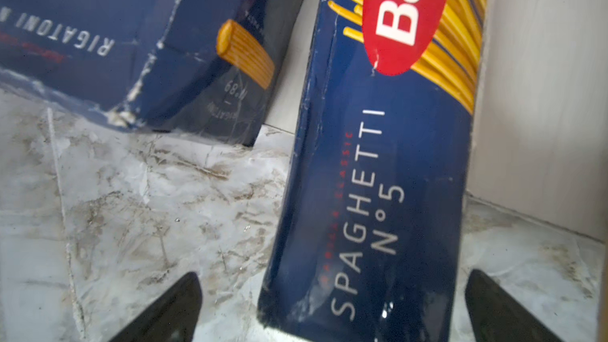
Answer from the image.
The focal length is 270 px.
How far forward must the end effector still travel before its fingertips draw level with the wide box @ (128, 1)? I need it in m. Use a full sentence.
To be level with the wide box @ (128, 1), the gripper must still advance 0.038 meters.
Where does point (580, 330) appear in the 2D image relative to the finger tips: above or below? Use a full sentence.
Point (580, 330) appears below the finger tips in the 2D image.
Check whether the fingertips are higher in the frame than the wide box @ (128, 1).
No.
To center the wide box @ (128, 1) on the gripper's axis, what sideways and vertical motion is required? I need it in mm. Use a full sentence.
The gripper should go 71 millimeters to the left and 84 millimeters up.
